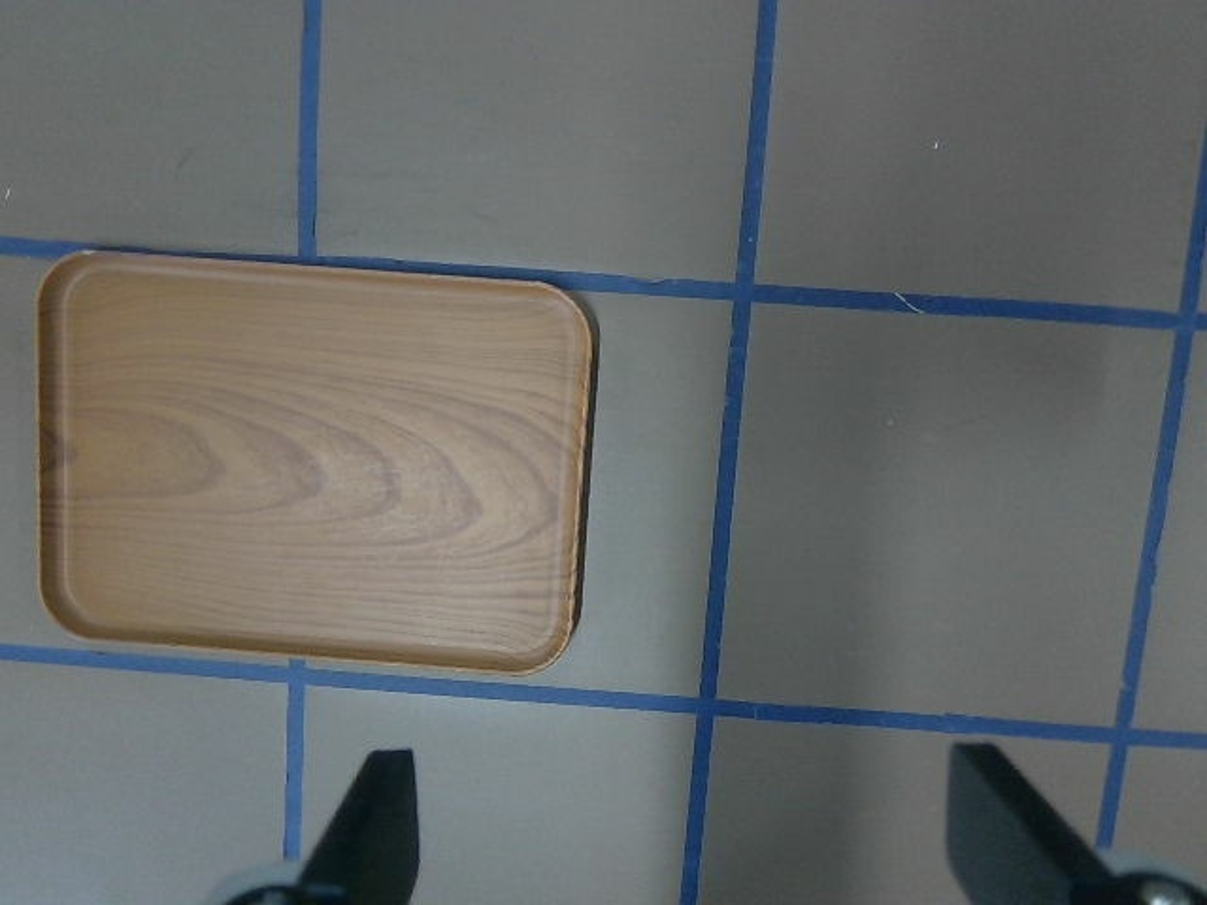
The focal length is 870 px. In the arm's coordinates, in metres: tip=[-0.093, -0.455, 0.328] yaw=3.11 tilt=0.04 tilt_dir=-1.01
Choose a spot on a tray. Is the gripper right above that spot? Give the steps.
Tray: at (298, 460)
Spot straight below the gripper: (647, 506)
Error right in the picture ≈ -0.200 m
Error up in the picture ≈ 0.030 m
Picture right, in the arm's axes = (cos(yaw), sin(yaw)) = (cos(3.11), sin(3.11)) = (-1.000, 0.032)
Picture up, in the arm's axes = (-sin(yaw), cos(yaw)) = (-0.032, -1.000)
Move = error right · picture right + error up · picture up = -0.200 · (-1.000, 0.032) + 0.030 · (-0.032, -1.000) = (0.199, -0.036) m
Goal = tip + move = (-0.093, -0.455) + (0.199, -0.036) = (0.106, -0.491) m
Length of the move = √(0.199² + (-0.036)²) = 0.202 m
Lined up (within 0.02 m)? 0.202 ≥ 0.02, so no
